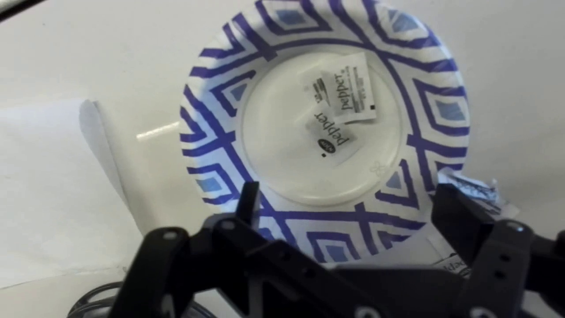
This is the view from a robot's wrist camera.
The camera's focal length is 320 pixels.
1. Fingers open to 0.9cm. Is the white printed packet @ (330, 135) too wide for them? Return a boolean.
true
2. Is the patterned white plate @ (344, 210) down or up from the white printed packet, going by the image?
down
